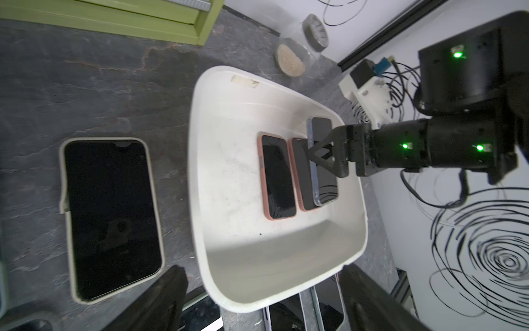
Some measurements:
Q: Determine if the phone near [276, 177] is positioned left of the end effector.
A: no
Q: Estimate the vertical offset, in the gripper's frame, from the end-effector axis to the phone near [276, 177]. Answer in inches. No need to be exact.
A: 3 down
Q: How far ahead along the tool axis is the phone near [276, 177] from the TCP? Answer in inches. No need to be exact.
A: 9
